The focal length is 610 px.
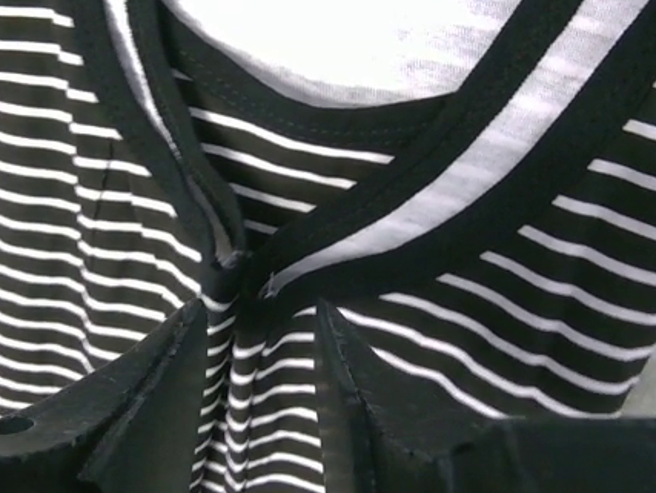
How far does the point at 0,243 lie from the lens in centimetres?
19.5

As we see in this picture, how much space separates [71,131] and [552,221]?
0.451 ft

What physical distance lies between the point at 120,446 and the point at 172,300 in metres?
0.114

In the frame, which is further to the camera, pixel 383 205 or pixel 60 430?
pixel 383 205

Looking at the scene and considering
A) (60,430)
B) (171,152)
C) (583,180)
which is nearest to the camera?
(60,430)

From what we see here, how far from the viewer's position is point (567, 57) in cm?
13.6

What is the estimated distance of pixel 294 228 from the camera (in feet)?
0.539

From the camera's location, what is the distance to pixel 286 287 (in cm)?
17.0

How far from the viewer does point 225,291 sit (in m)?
0.161

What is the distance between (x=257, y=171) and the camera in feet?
0.545

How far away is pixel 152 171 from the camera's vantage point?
17.1cm

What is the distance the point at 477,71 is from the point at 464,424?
0.090m

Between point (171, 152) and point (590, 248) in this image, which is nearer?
point (590, 248)

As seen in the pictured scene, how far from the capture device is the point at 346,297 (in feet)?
0.551

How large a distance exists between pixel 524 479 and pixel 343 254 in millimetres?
132

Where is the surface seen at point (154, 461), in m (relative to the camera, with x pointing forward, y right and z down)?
(0.096, -0.028, 0.035)

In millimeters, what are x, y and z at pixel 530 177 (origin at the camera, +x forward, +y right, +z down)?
(144, 47, -16)

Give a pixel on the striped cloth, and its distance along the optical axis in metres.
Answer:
(513, 277), 0.154 metres
